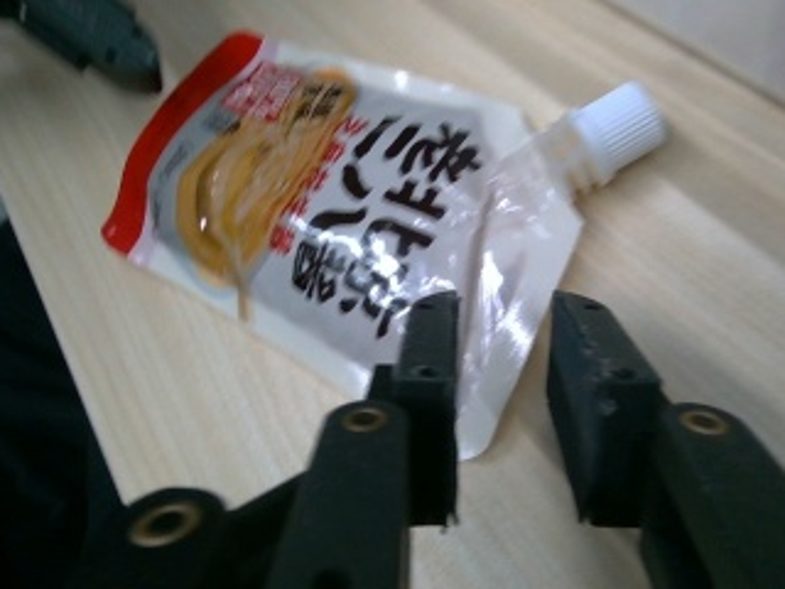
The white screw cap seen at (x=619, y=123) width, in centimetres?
~2.0cm
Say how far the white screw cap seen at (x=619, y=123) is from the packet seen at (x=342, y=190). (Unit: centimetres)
~7.3cm
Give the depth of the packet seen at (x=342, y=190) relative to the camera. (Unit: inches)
~5.7in
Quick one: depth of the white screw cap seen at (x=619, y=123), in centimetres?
~12.7cm
